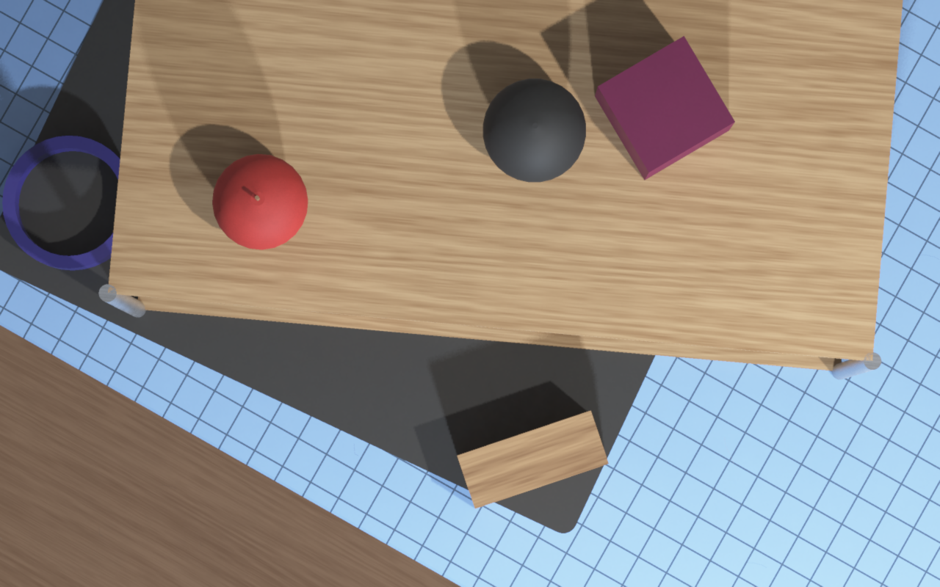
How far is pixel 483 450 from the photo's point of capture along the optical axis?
2.725 m

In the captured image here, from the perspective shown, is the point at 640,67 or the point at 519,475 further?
the point at 519,475

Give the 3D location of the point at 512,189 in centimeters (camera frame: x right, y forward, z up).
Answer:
(2.8, 256.2, 6.8)

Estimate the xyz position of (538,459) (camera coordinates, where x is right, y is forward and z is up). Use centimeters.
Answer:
(4.7, 272.5, -11.5)

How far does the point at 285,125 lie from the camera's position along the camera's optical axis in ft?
8.413

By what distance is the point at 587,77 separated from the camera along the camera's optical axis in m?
2.566

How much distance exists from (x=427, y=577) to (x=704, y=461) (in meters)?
0.754

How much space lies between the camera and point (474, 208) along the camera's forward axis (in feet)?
8.404

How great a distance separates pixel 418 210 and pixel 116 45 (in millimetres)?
343

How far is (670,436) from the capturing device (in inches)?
109.61

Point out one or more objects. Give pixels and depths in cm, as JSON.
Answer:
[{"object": "ball", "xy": [534, 130], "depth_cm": 249.7}]

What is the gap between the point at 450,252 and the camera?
8.399ft

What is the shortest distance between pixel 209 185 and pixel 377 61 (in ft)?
0.446

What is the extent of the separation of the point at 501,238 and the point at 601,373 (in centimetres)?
25.4

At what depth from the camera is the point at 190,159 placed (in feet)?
8.410

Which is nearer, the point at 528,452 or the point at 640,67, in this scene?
the point at 640,67

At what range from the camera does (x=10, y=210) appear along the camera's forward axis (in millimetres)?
2767
